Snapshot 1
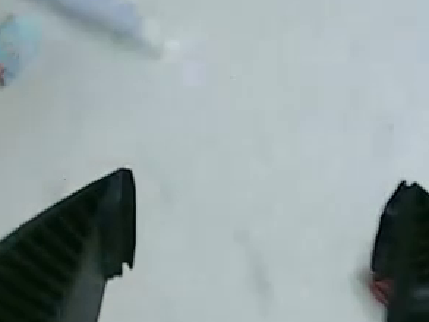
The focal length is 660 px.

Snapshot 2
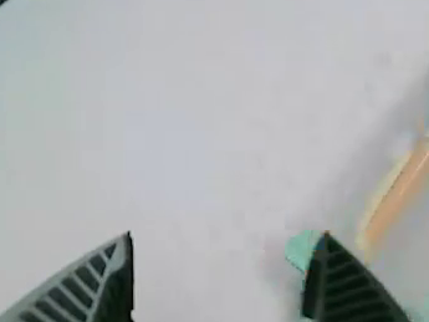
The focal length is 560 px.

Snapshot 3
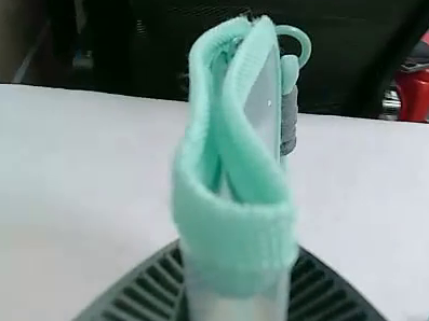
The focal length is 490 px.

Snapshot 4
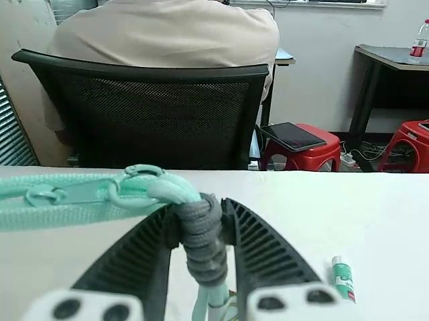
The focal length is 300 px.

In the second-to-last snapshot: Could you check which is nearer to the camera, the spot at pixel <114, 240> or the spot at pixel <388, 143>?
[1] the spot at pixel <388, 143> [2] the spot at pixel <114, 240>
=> 2
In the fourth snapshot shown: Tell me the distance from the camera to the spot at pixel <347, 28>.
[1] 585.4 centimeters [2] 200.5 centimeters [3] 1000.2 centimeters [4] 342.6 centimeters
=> 2
